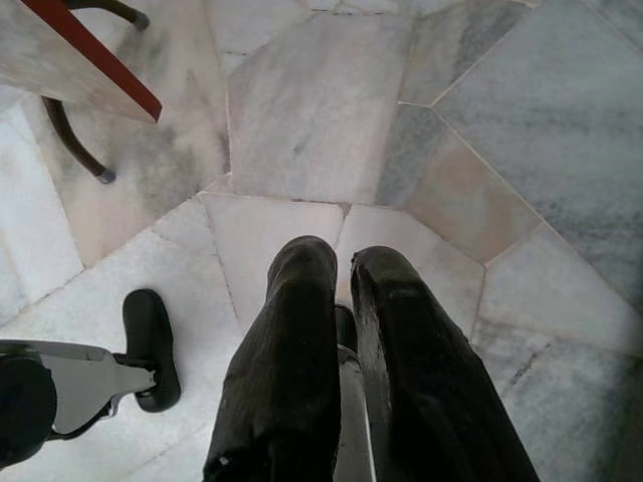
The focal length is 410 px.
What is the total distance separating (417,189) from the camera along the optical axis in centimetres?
64.5

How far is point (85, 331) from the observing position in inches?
26.17

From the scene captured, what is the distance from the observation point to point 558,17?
652mm

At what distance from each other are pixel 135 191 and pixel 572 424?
77.9 centimetres

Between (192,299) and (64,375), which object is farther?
(192,299)

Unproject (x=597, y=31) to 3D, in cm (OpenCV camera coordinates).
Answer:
(44.6, -32.8, 64.7)

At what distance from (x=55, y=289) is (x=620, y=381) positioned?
90.6 centimetres

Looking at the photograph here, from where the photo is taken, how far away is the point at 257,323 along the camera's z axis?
70mm

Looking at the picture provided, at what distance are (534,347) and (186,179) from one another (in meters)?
0.614

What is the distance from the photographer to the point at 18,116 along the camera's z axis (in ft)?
2.287

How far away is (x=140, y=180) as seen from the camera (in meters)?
0.673

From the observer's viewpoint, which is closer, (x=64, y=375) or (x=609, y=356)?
(x=64, y=375)

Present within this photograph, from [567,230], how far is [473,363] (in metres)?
0.673

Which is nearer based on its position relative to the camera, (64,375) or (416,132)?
(64,375)

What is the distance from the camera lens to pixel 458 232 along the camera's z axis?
638 mm

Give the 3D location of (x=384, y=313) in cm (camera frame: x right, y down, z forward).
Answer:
(1.1, 1.3, 6.6)

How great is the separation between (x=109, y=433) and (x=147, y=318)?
202mm

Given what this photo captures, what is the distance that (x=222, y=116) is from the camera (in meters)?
0.672

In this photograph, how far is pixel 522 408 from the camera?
0.616m

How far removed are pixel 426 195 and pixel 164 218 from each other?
0.427 metres

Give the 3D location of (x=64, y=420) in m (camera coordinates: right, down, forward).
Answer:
(-0.244, 0.177, 0.388)
